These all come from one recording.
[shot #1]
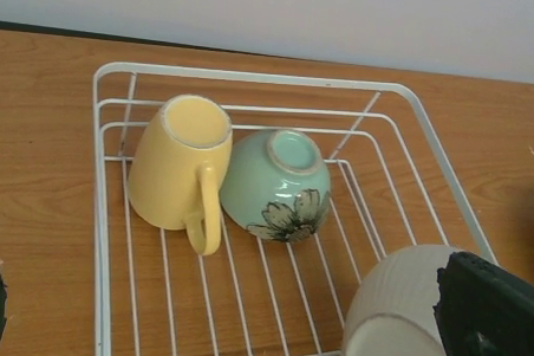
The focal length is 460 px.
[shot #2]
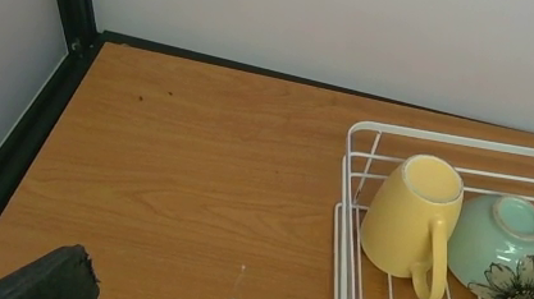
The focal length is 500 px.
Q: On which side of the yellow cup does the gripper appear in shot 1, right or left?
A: right
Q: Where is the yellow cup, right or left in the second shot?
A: right
